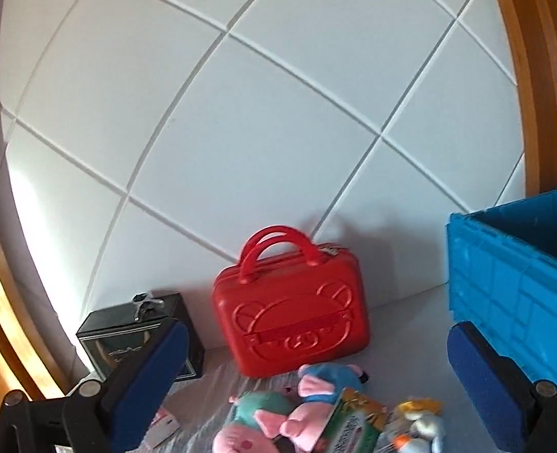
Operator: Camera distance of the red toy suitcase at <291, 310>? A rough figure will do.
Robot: Roughly 22 inches.
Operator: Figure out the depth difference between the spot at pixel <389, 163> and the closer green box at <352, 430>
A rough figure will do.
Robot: Roughly 12 inches farther from the camera.
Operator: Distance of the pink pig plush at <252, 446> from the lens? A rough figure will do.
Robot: 16 inches from the camera.
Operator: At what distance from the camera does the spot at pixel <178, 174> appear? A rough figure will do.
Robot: Roughly 26 inches from the viewpoint.
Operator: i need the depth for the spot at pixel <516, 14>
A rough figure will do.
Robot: 20 inches from the camera.
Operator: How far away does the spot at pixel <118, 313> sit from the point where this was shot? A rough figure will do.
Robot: The depth is 26 inches.
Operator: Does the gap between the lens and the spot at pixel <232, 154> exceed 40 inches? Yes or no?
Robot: no
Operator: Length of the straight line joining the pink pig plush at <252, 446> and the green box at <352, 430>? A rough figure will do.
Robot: 6 inches
